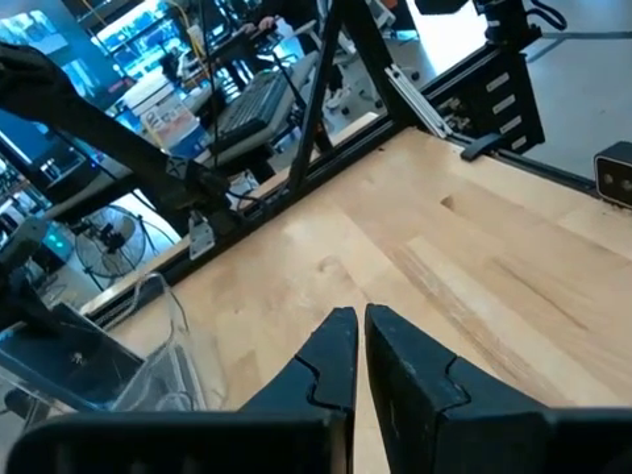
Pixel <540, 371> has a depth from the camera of 298mm.
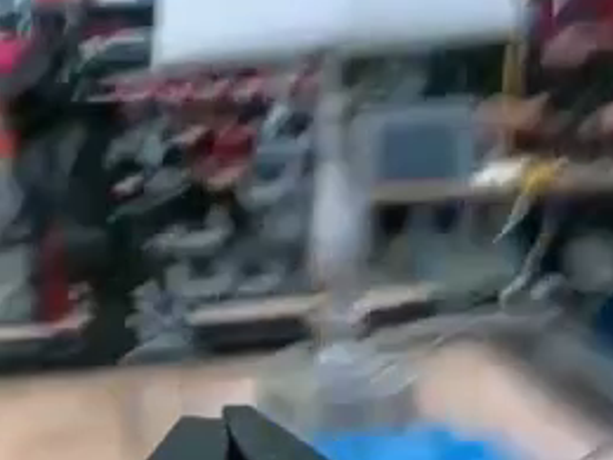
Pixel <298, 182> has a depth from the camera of 2212mm.
